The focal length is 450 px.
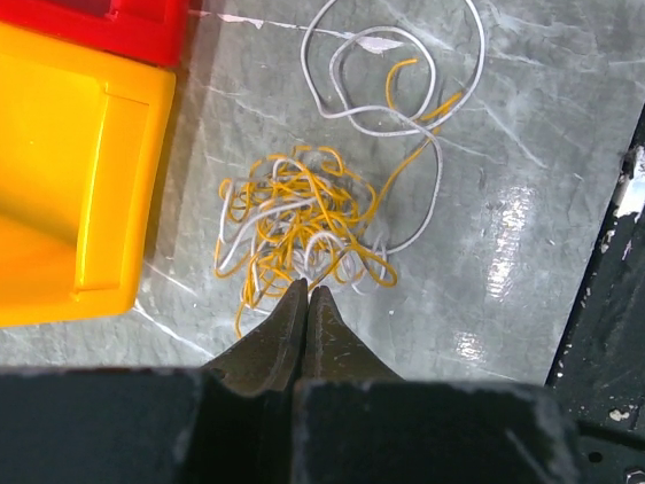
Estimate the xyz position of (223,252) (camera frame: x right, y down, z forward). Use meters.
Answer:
(-0.052, 0.006, 0.239)

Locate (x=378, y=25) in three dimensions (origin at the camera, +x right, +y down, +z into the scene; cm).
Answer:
(2.4, -9.5, 19.6)

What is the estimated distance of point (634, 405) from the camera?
20.7 centimetres

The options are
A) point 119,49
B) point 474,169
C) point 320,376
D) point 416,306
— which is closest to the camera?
point 320,376

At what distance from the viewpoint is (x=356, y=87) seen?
0.204m

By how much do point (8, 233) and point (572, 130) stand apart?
11.39 inches

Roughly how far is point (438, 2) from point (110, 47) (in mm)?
135

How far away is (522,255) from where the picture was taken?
205 millimetres

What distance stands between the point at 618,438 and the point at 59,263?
29.2cm

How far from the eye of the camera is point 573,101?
186 mm

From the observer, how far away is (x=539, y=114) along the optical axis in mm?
190

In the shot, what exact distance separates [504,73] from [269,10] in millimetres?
109

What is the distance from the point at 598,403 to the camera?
0.693ft

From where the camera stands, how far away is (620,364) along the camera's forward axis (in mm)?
205

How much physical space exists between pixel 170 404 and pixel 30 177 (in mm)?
271

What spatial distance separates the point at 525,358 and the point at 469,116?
0.391 ft

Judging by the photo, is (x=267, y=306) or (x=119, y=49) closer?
(x=119, y=49)

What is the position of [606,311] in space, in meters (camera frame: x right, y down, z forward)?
(0.130, 0.032, 0.201)

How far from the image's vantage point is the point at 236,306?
245 millimetres

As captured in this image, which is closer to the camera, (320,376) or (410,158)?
(320,376)

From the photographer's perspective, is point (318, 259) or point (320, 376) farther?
point (318, 259)

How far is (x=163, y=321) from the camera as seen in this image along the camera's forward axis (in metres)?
0.258

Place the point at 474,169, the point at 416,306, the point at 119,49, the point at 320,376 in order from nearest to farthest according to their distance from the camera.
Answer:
the point at 320,376 < the point at 119,49 < the point at 474,169 < the point at 416,306
